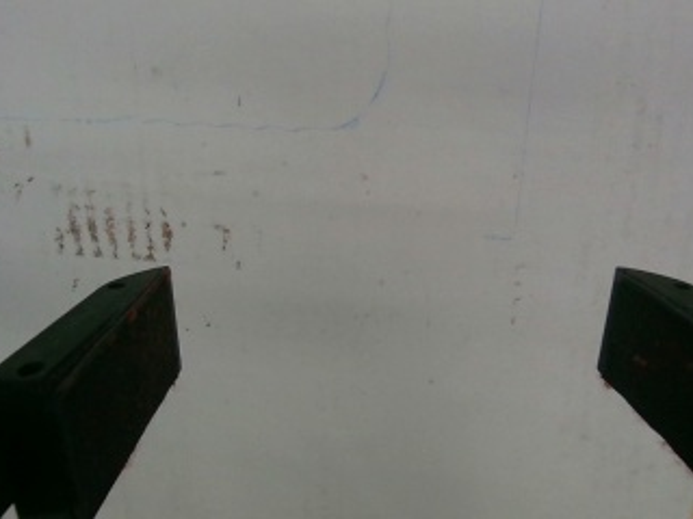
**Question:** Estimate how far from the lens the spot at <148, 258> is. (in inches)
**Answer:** 10.7 in

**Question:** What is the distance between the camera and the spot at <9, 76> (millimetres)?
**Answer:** 255 mm

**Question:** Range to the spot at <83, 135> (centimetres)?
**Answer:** 25.8 cm

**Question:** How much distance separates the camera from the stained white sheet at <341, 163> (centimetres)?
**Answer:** 24.7 cm

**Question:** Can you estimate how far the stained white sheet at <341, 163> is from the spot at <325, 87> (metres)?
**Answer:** 0.039 m

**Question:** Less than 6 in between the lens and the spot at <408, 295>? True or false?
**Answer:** false

